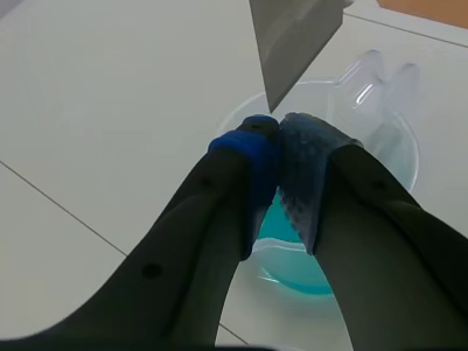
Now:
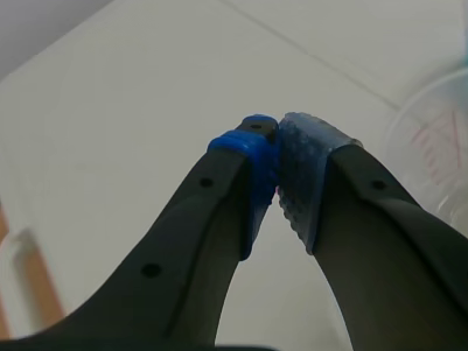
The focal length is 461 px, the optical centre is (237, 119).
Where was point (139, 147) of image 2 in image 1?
out of view
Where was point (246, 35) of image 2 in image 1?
[9, 202]
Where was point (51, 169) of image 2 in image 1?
out of view
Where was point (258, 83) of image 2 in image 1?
[23, 277]
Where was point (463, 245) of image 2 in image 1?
on the gripper
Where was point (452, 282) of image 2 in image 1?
on the gripper
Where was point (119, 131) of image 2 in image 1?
out of view
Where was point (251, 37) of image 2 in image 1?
[15, 205]
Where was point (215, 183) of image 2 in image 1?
on the gripper
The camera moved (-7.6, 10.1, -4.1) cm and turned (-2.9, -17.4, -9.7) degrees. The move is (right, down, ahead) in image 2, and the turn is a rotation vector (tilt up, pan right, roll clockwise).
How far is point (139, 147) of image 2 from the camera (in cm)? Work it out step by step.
In image 1: out of view, so can't triangulate
Depth ≈ 37.5 cm
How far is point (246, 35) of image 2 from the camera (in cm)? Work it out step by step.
In image 1: (9, 202)
Lens distortion: small
With the camera's turn undone = (9, 202) rotated by (2.9, 17.4, 9.7) degrees = (157, 147)
Shift in y = 147 - 35 = 112 px
Pixels from centre = 147 - 119 = 28 px
Depth = (focal length · move down - pixels from centre · move ahead) / shift = (461 · 10.1 - 28 · (-4.1)) / 112 = (4656.1 - (-114.8)) / 112 = 4770.9 / 112 = 42.6 cm
